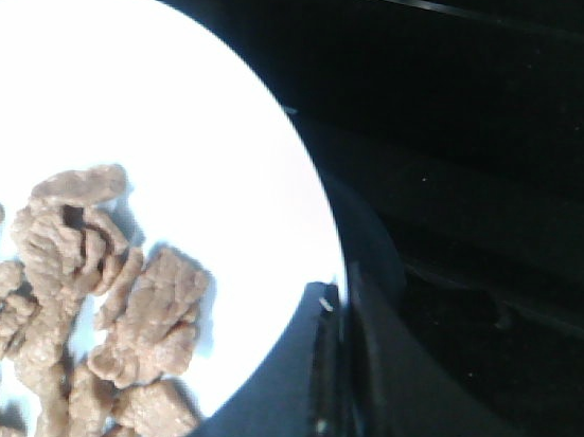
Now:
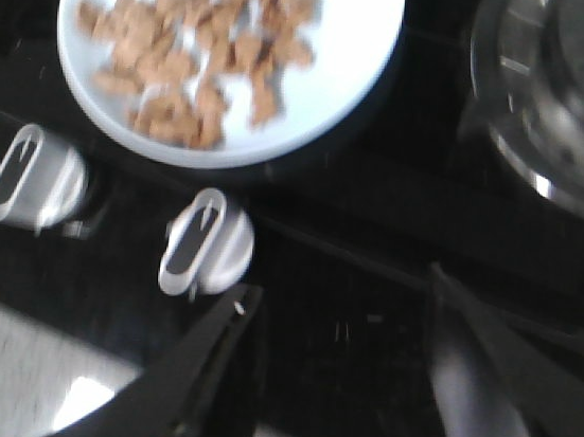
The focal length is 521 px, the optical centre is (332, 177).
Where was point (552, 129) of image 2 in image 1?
out of view
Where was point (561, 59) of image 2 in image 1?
out of view
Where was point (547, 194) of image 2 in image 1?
out of view
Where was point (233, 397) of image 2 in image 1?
on the gripper
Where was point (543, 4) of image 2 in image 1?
out of view
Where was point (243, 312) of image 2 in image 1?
on the gripper
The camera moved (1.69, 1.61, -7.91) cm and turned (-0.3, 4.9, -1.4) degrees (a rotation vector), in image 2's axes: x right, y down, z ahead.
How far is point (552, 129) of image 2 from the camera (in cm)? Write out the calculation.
In image 1: out of view, so can't triangulate
Depth: about 24.9 cm
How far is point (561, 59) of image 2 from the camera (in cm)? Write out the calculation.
In image 1: out of view, so can't triangulate
Depth: about 23.9 cm
